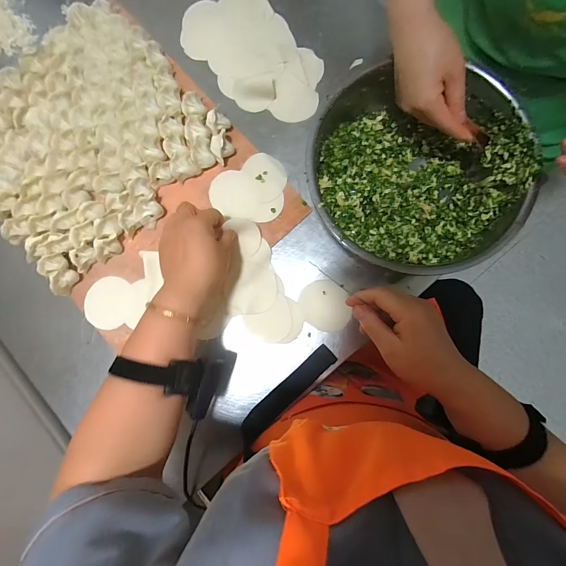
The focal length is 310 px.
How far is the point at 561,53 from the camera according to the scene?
14.00 inches

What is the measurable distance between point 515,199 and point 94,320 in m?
0.603

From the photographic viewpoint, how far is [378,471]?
0.218 m

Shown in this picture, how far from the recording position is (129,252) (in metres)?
0.464

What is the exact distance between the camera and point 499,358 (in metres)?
1.145

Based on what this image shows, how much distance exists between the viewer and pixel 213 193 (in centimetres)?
46.4

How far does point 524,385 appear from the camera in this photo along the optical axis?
1.146 meters

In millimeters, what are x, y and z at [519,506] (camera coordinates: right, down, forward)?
(158, 149, 204)

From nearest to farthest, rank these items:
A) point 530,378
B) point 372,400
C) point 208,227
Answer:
point 208,227 → point 372,400 → point 530,378

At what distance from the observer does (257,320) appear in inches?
17.81

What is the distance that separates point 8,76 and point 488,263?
131.9 centimetres

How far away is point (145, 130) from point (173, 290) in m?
0.268

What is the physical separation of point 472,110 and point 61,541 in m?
0.637

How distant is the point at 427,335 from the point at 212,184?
36.0 centimetres

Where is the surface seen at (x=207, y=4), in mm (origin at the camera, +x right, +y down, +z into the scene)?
(-123, -455, 499)

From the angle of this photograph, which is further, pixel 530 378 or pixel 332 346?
pixel 530 378

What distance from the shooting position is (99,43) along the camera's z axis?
45.9 cm

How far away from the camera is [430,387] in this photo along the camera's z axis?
290 millimetres

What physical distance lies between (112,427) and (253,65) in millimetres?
536

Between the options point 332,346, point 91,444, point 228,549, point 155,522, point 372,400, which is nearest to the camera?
point 228,549

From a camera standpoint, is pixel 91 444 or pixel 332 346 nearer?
pixel 91 444

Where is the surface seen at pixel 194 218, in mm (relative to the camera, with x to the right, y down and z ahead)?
(-107, -79, 371)

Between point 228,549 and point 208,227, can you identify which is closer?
point 228,549
